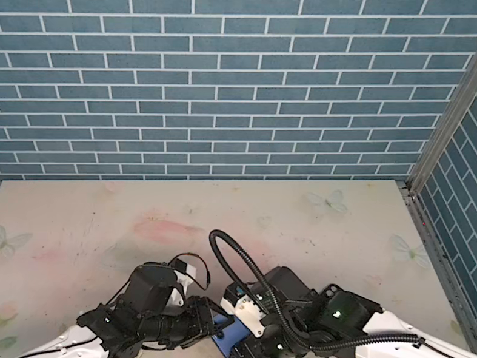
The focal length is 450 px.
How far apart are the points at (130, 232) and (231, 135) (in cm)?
35.9
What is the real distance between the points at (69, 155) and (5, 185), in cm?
20.9
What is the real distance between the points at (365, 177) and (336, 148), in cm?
15.3
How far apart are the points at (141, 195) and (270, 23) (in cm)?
55.8
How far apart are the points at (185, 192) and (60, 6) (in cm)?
55.1
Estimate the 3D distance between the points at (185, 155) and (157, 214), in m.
0.176
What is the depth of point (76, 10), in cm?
90.4
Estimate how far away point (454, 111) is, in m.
1.080
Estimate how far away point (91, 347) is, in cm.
57.3
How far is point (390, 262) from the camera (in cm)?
108.9
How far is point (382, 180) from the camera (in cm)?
125.3
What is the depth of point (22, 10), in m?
0.904
